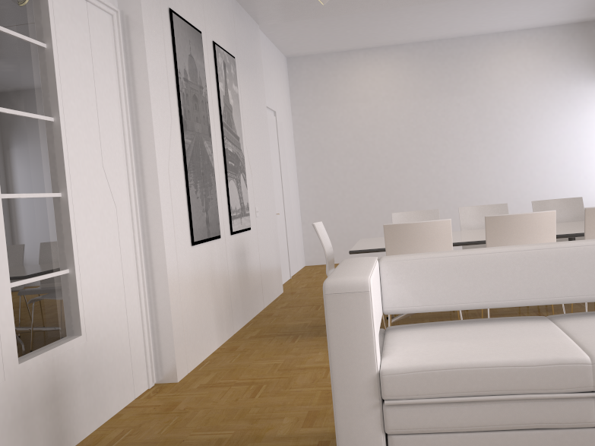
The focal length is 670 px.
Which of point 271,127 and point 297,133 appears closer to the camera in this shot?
point 271,127

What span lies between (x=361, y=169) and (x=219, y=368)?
6.78m

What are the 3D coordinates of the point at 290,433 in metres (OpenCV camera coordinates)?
(-0.03, 1.05, 3.37)

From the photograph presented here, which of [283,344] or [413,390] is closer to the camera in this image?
[413,390]

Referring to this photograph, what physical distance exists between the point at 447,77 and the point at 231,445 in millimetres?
8746

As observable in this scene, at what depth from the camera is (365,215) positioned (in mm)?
11170

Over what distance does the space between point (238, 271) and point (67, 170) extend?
2926 mm

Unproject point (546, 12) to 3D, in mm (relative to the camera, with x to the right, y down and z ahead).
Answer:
(3598, -3038, 9646)

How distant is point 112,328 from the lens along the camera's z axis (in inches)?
158

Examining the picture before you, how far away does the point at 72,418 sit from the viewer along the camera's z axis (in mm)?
3491

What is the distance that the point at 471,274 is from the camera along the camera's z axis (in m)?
3.04

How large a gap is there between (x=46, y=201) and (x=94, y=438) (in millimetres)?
1270

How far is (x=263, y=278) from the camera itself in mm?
7392

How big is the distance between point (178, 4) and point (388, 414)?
388 cm

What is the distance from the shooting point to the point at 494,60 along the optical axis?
10.7 m

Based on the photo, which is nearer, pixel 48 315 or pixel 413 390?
pixel 413 390

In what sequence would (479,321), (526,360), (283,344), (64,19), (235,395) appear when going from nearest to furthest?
1. (526,360)
2. (479,321)
3. (64,19)
4. (235,395)
5. (283,344)

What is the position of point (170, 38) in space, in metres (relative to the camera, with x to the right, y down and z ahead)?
(-0.94, -1.37, 4.99)

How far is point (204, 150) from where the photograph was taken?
554 cm

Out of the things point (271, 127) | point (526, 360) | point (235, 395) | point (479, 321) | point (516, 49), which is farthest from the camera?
point (516, 49)

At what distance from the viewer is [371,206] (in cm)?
1115

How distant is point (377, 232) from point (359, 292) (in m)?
8.73

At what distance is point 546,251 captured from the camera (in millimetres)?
3007
